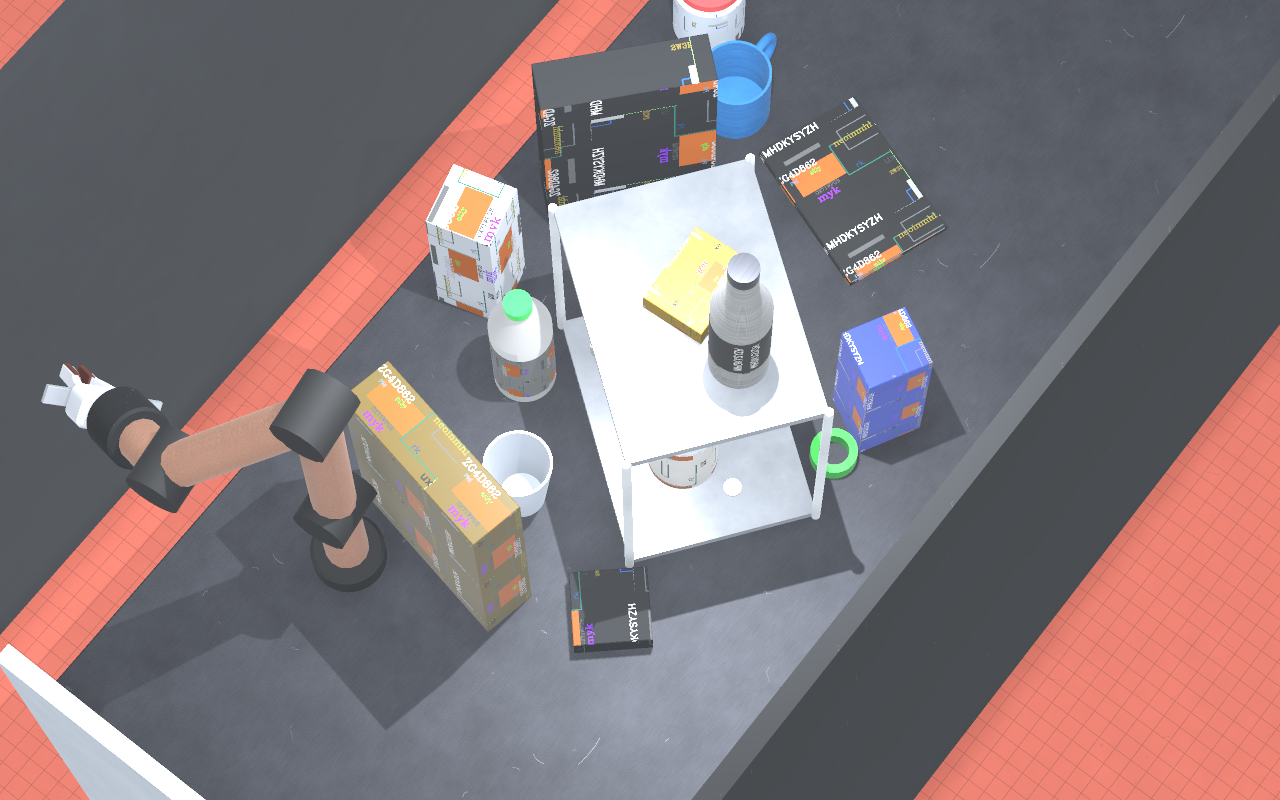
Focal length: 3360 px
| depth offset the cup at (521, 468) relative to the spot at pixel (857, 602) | 0.7 m. |
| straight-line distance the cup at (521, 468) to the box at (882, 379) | 0.4 m. |
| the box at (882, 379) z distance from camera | 3.4 m. |
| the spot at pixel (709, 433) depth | 3.2 m. |
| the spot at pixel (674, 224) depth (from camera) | 3.3 m. |
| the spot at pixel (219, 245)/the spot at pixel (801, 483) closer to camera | The spot at pixel (801, 483). |
